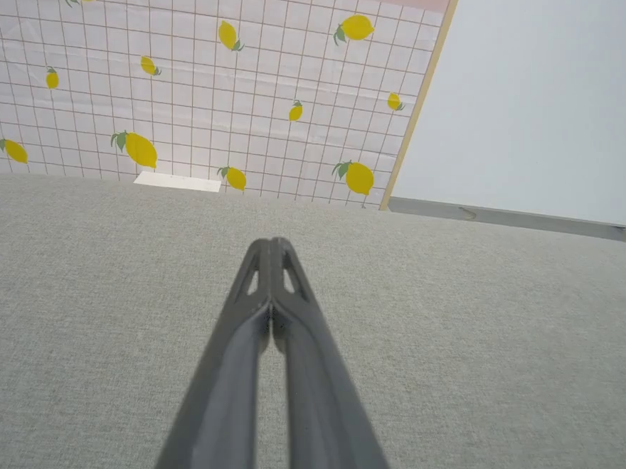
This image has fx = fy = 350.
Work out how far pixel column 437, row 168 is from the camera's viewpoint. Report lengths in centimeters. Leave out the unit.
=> 120.9
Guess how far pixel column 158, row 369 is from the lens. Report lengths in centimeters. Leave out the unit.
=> 21.1
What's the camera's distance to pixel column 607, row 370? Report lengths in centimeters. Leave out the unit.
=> 30.7
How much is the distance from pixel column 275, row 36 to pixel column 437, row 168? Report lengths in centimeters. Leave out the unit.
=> 68.9
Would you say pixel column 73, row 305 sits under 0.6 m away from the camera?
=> Yep
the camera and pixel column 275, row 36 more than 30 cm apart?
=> Yep
